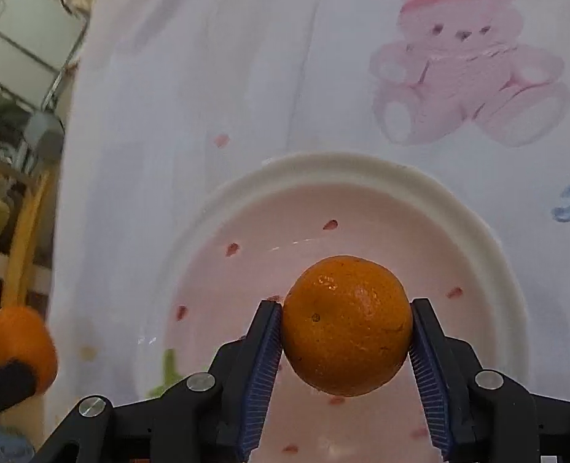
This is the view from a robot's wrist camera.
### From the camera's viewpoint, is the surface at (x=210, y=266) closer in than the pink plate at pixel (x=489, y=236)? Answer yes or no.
no

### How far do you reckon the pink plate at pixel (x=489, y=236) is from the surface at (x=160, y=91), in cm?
~26.3 cm

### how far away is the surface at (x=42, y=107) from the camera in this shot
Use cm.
~192.3 cm

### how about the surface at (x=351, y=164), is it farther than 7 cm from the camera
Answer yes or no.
yes

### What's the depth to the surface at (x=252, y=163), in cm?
~22.2 cm

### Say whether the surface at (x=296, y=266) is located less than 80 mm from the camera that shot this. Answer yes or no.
no

